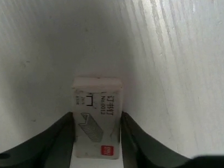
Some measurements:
<question>Estimate depth: the small white staple box at 96,101. Report lengths in cm.</question>
<answer>12.9 cm</answer>
<question>How wide should I open the fingers to get around the small white staple box at 96,101, in cm?</question>
<answer>2.9 cm</answer>
